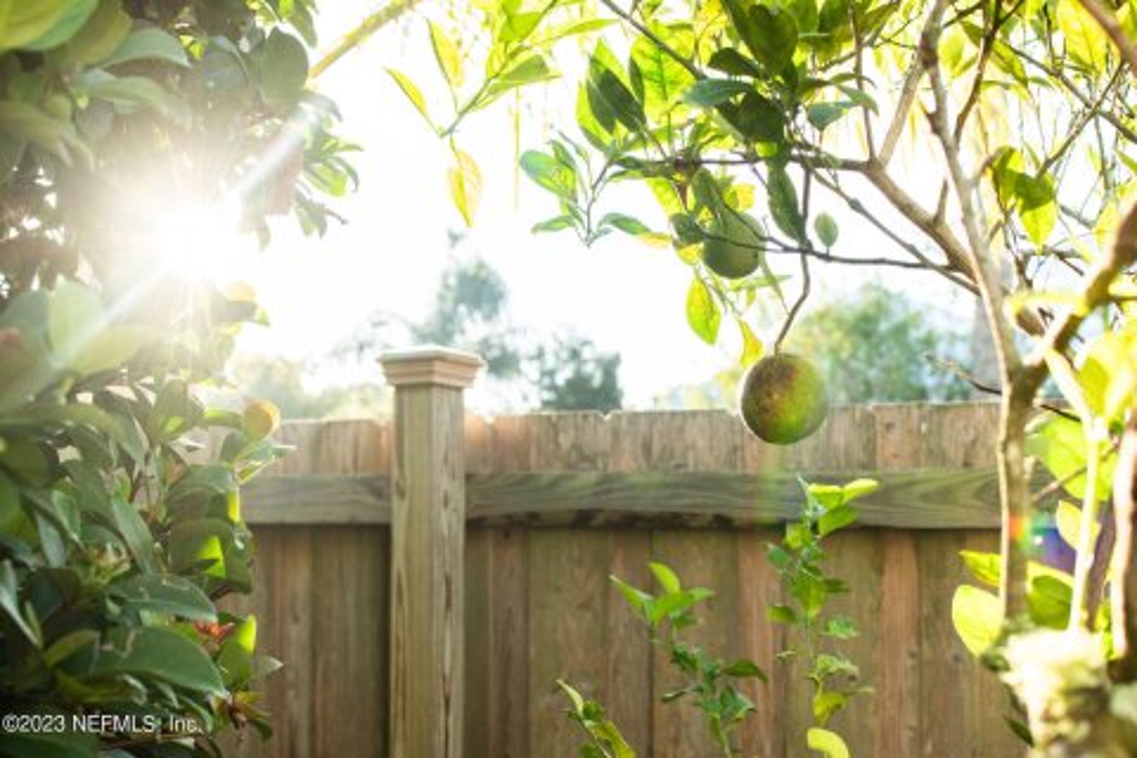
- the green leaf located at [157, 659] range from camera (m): 1.47
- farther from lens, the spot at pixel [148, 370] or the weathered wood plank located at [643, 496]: weathered wood plank located at [643, 496]
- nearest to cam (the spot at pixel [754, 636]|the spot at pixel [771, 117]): spot at pixel [771, 117]
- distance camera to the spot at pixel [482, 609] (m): 3.38
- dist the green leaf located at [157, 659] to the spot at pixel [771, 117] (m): 0.60
